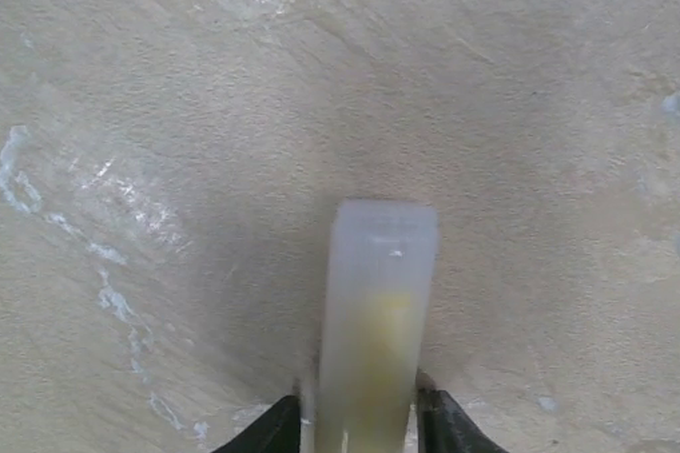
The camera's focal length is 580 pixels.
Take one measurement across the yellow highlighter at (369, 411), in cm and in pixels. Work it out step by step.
Real size ≈ 2.3 cm
Edge pixels: (316, 406), (408, 415)
Size in the image = √((408 − 316)² + (415 − 406)²) = 92 px
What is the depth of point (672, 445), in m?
0.16
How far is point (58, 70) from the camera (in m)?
0.12
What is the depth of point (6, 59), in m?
0.11
